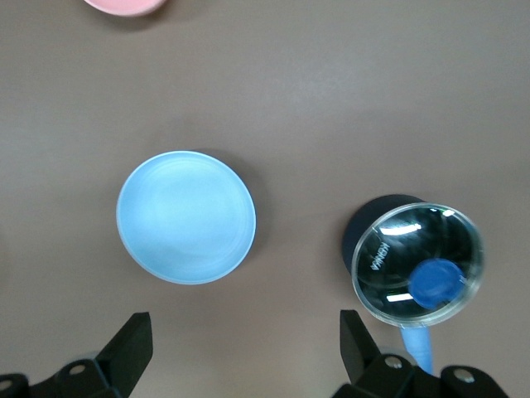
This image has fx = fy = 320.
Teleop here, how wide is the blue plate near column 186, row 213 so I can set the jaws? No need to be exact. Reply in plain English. The blue plate near column 186, row 213: about 198 millimetres.
